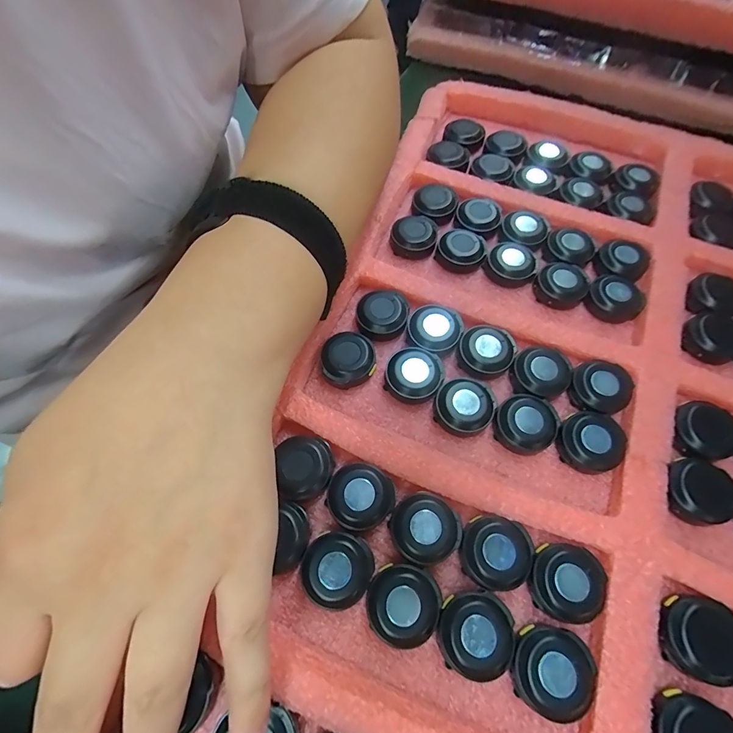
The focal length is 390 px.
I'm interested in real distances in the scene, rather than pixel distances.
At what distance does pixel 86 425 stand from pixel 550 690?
0.617 ft

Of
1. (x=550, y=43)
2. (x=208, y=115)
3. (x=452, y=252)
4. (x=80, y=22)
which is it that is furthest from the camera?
(x=550, y=43)

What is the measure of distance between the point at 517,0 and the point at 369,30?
0.213 metres

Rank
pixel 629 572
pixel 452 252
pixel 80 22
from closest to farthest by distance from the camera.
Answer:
1. pixel 80 22
2. pixel 629 572
3. pixel 452 252

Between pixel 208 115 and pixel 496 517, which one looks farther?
pixel 208 115

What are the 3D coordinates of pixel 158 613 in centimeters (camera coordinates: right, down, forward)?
(-6.3, 7.5, 11.9)

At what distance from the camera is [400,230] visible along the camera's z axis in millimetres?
247

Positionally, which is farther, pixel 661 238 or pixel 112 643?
pixel 661 238

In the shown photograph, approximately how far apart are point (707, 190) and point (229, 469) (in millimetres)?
337

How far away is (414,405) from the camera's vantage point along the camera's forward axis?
21.0cm

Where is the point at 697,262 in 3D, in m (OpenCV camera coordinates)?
(0.202, -0.063, 0.239)

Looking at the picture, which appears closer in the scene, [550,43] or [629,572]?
[629,572]

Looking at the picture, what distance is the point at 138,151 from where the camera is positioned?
0.566 ft

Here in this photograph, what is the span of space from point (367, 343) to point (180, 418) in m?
0.108

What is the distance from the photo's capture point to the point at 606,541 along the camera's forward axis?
16.9 centimetres

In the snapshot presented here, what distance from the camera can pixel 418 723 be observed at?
14.2 cm

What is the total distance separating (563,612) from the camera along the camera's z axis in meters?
0.159

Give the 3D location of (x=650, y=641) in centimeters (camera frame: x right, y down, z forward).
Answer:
(11.1, 10.8, 15.3)

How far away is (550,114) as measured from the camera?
0.301 m

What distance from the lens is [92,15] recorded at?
14.0cm

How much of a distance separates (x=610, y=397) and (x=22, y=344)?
0.287 m

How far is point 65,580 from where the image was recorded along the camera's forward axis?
0.365ft

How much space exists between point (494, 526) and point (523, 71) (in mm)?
382
